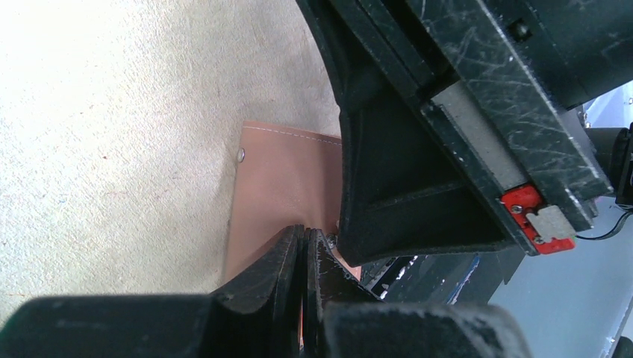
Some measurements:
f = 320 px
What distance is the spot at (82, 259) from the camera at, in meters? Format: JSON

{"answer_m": 0.126}

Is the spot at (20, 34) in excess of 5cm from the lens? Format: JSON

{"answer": true}

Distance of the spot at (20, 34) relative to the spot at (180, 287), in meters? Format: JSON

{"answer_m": 0.114}

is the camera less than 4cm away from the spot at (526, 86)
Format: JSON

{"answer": false}

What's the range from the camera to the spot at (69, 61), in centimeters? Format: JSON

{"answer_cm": 11.6}

